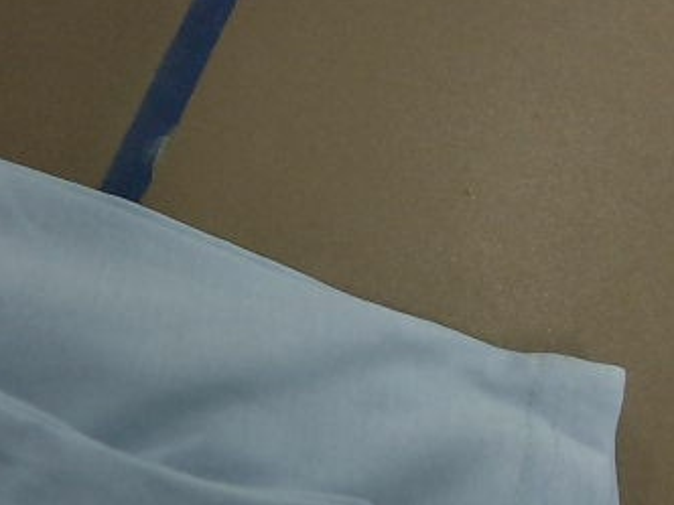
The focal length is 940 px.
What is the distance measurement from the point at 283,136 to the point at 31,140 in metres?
0.06

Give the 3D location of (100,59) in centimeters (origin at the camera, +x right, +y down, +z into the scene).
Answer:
(-5.7, -4.7, 23.2)

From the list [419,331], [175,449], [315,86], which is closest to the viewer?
[175,449]

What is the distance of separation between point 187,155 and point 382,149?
1.94 inches

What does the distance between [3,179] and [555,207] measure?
0.14 meters

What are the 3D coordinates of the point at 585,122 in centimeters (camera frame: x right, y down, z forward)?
(6.8, -3.6, 25.9)

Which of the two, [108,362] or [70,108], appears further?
[70,108]

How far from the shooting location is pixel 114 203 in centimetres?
21.7

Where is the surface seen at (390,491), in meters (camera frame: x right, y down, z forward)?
(0.012, 0.053, 0.205)

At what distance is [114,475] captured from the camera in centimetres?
19.4

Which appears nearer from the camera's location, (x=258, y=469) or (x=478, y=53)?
(x=258, y=469)

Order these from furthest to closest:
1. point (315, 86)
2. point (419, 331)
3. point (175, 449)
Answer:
1. point (315, 86)
2. point (419, 331)
3. point (175, 449)

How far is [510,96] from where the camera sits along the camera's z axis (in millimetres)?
256

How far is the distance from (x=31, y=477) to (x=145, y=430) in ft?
0.08

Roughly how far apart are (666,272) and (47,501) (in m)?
0.16

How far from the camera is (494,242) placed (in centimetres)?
23.8

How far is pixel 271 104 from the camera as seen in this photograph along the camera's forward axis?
0.780ft

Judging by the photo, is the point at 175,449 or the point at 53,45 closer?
the point at 175,449

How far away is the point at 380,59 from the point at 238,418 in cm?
10.4

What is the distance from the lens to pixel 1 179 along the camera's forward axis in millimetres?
213

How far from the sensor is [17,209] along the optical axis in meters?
0.21

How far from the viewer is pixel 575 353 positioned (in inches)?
9.11

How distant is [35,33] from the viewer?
0.755 ft
